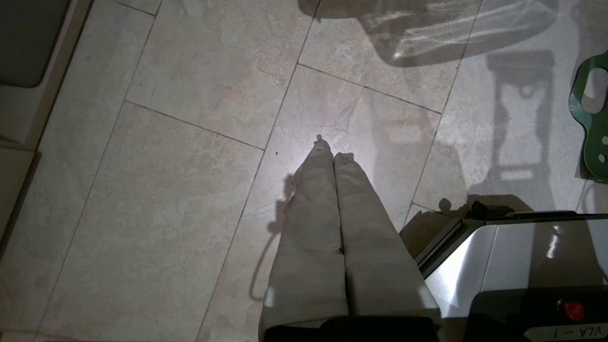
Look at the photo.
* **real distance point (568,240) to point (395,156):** 13.3 inches
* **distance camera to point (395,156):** 27.9 inches
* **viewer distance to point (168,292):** 27.8 inches
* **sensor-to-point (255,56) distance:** 28.5 inches
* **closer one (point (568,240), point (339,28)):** point (568,240)
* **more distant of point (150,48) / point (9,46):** point (150,48)
